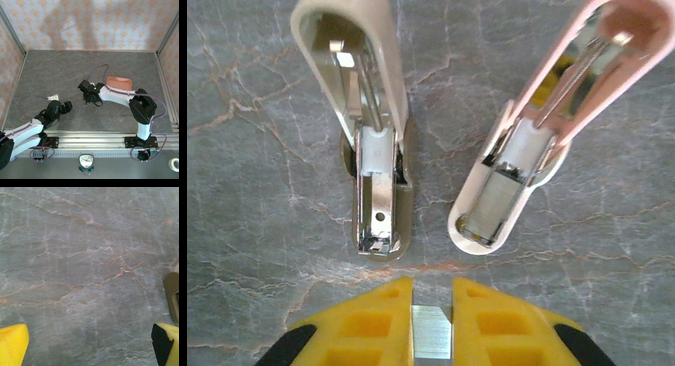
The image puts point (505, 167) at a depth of 11.7 centimeters.
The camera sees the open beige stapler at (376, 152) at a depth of 11.8 centimeters.
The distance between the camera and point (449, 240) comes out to 14.1 centimeters.
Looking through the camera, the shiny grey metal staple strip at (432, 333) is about 9.5 centimeters away.
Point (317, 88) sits 13.9 centimeters from the camera.
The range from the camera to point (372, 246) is 13.3 centimeters.
